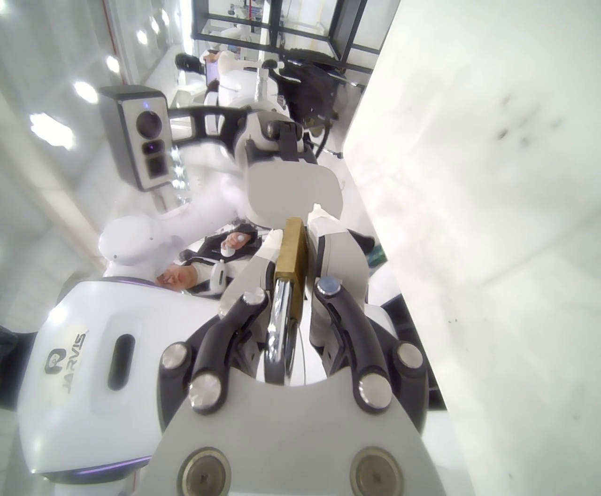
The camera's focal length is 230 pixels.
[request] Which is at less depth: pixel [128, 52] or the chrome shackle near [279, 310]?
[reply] the chrome shackle near [279, 310]
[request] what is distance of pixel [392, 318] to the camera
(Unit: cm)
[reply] 74.1 cm
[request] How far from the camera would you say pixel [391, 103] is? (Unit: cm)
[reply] 37.8 cm
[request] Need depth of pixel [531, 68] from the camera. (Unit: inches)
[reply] 7.0 in
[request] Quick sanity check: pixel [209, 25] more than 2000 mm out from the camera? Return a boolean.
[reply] false
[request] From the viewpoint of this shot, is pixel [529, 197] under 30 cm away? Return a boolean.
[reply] true
